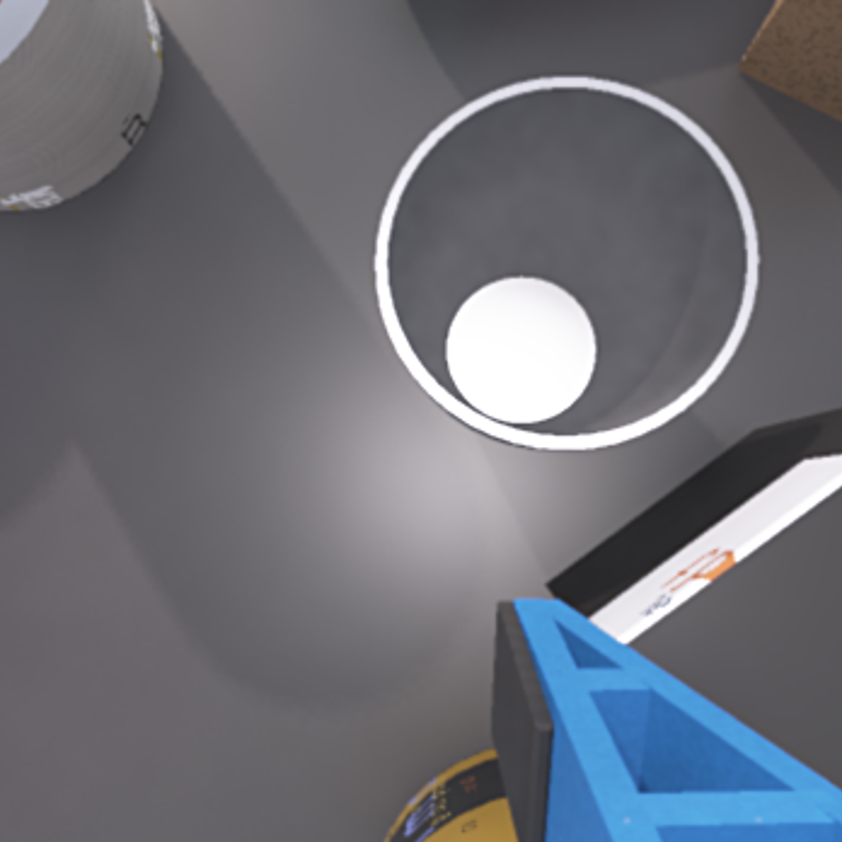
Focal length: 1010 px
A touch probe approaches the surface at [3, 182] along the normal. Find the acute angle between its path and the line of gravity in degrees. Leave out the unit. 90
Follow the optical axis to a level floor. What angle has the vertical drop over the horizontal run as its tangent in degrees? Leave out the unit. 85
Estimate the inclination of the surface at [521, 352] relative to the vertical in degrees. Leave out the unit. 90
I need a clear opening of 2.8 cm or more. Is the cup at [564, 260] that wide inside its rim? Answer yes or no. Yes
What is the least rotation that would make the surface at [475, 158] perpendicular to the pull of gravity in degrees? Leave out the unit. 86
